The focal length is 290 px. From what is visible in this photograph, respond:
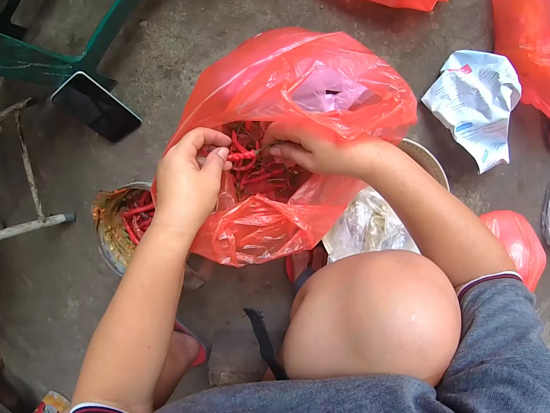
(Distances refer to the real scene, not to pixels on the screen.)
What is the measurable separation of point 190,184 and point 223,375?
406 millimetres

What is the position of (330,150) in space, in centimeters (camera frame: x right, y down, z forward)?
(5.5, -5.6, 28.0)

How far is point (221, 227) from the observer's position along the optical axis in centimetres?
29.9

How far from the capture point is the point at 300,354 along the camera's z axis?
0.717 feet

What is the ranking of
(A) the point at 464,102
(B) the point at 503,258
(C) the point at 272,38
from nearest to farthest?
1. (B) the point at 503,258
2. (C) the point at 272,38
3. (A) the point at 464,102

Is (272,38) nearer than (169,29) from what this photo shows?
Yes

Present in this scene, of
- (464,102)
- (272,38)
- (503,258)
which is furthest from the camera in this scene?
(464,102)

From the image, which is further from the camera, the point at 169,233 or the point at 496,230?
the point at 496,230

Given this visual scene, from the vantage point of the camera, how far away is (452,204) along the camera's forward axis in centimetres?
25.6

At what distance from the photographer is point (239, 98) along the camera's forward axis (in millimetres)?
290

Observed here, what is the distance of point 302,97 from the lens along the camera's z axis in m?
0.313

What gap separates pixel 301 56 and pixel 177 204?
0.195m

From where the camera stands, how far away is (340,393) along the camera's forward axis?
0.532 ft

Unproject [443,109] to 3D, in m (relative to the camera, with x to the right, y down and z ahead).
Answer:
(0.291, -0.169, 0.419)

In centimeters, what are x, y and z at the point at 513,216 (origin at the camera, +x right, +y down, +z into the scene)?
(48.4, 0.5, 44.1)

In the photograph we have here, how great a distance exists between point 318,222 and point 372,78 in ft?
0.563

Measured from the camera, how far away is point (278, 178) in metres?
0.496

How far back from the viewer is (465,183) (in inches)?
19.41

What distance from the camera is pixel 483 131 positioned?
0.393m

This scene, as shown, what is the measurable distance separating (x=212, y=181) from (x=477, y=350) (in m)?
0.275

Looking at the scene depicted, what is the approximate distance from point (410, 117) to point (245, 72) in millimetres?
182

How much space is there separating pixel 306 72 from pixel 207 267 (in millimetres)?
273

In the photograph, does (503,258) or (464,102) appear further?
(464,102)
